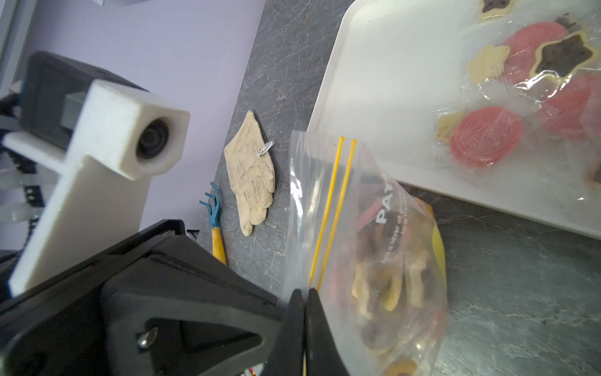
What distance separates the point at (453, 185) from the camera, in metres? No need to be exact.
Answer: Close to 0.20 metres.
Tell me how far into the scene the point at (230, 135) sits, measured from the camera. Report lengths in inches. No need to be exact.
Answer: About 23 inches.
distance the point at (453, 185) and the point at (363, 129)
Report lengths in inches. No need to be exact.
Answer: Around 5 inches.
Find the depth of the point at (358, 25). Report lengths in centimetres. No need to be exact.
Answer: Around 32 centimetres.
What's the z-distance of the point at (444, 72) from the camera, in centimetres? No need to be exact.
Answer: Its depth is about 22 centimetres.
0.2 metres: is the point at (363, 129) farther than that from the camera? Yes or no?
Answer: yes
